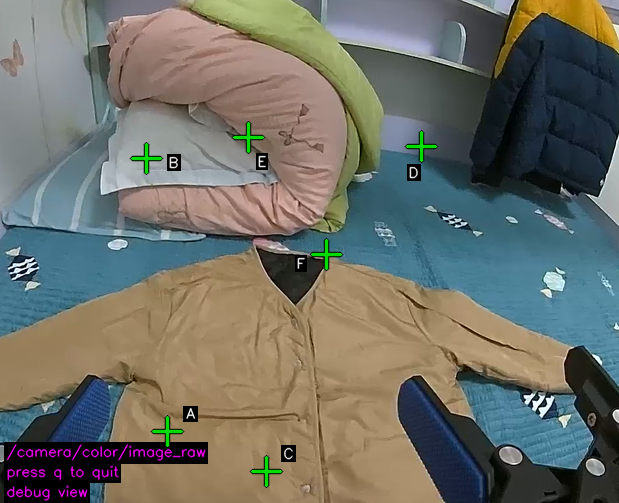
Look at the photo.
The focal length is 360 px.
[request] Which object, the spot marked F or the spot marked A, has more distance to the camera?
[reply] The spot marked F.
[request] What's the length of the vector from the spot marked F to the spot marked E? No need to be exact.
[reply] 27 centimeters.
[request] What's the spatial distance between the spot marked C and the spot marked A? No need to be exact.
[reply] 12 centimeters.
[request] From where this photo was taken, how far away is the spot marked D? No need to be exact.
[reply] 127 centimeters.
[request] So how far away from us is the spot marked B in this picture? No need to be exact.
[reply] 62 centimeters.
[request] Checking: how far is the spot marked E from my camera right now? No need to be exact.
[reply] 66 centimeters.
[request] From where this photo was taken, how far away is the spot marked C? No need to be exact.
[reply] 34 centimeters.
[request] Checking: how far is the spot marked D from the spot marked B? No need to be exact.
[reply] 101 centimeters.
